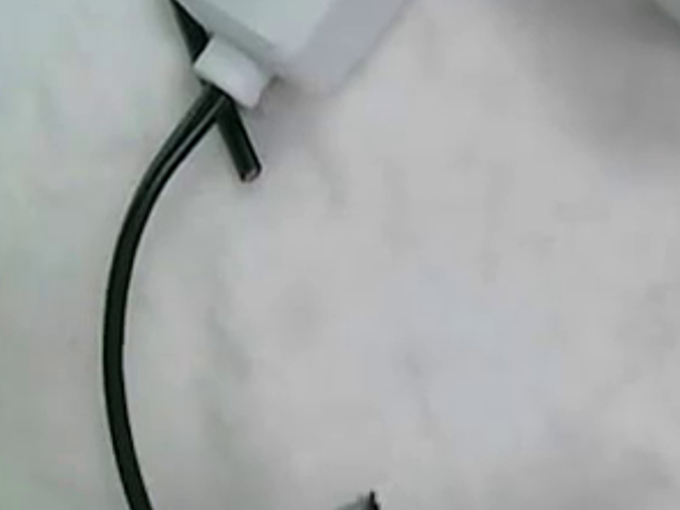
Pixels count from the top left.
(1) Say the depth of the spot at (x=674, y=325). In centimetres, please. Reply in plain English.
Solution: 15.0 cm from the camera.
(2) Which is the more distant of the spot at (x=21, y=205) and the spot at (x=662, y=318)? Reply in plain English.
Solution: My answer is the spot at (x=21, y=205).
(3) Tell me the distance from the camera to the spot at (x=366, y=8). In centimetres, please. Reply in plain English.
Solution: I'd estimate 16.5 cm.
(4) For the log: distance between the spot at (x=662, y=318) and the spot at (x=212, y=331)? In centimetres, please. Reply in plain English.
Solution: Somewhere around 7.3 cm.
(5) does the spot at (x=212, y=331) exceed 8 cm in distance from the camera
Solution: yes
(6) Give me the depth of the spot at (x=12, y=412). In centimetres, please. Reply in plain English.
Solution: It's 18.3 cm away.
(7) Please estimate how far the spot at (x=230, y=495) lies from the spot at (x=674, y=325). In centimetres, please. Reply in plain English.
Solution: The distance is about 7.5 cm.
